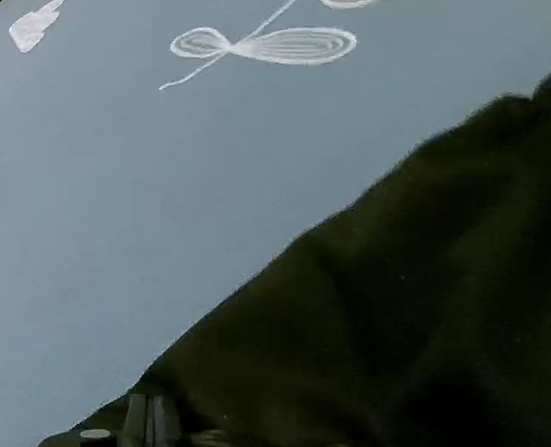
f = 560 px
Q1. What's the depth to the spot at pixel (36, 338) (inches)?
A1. Approx. 8.1 inches

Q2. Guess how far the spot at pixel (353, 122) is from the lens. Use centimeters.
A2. Approx. 21.1 centimeters

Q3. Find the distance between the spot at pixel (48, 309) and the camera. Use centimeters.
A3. Approx. 21.5 centimeters

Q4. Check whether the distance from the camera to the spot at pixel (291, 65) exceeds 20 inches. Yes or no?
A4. No

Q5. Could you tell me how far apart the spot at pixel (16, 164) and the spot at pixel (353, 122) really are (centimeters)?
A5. Approx. 21.7 centimeters

